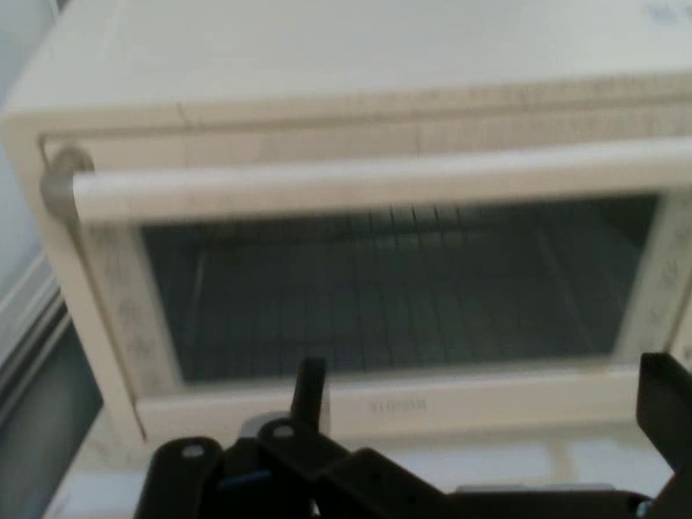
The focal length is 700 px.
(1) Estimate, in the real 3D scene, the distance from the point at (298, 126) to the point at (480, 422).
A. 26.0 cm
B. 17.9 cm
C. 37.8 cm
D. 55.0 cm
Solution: A. 26.0 cm
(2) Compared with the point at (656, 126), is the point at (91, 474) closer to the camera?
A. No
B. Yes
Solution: A. No
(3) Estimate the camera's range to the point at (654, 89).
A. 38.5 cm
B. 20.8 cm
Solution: A. 38.5 cm
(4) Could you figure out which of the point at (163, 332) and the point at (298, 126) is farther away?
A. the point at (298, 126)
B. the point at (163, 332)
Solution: B. the point at (163, 332)
